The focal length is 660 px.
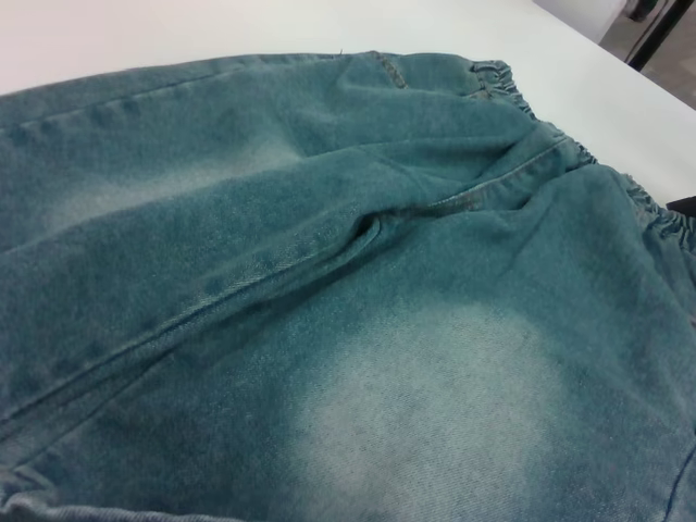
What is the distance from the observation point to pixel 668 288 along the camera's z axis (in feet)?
1.277

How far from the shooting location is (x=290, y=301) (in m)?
0.280

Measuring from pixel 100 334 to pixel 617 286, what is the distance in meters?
0.288

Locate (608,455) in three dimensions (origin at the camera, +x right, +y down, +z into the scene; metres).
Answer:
(0.118, 0.084, 0.297)

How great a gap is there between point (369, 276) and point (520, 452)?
100 millimetres

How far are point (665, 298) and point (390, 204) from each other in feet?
0.587

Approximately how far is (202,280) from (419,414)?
10.4cm

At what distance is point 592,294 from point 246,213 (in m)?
0.209

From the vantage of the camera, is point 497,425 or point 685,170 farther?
point 685,170

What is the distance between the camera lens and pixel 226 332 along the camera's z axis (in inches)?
10.15

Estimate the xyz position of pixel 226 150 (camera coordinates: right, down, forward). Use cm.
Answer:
(-6.2, -6.2, 35.7)

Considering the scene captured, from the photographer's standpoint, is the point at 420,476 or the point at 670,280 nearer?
the point at 420,476

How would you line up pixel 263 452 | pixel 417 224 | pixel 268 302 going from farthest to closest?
pixel 417 224
pixel 268 302
pixel 263 452

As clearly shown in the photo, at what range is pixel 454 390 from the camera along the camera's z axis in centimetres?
29.0

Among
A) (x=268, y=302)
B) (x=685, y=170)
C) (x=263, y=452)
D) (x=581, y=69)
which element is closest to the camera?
(x=263, y=452)

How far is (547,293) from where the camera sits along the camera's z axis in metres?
0.366

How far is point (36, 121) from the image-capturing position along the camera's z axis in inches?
12.35

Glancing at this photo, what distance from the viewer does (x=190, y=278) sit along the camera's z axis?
0.846 feet

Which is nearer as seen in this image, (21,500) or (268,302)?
(21,500)

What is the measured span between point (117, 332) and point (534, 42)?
612 mm

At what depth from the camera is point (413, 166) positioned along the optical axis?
39.4 cm

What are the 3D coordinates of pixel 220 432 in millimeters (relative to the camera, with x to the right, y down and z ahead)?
(-42, 58, 230)

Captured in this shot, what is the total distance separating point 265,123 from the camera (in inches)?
14.96
